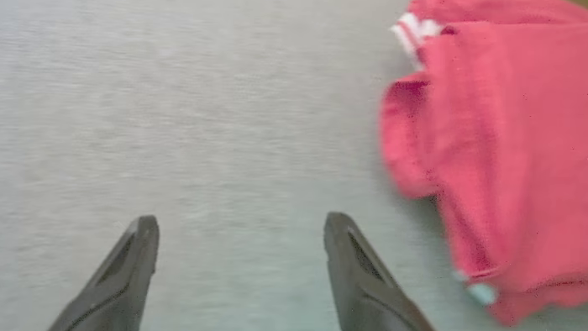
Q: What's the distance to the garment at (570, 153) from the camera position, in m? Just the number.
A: 0.179
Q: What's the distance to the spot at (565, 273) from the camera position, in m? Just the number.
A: 0.153
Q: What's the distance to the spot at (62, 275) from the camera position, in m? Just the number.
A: 0.145
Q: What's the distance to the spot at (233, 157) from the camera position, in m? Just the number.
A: 0.196
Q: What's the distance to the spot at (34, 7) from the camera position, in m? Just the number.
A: 0.259
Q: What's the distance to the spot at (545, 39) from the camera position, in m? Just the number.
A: 0.203
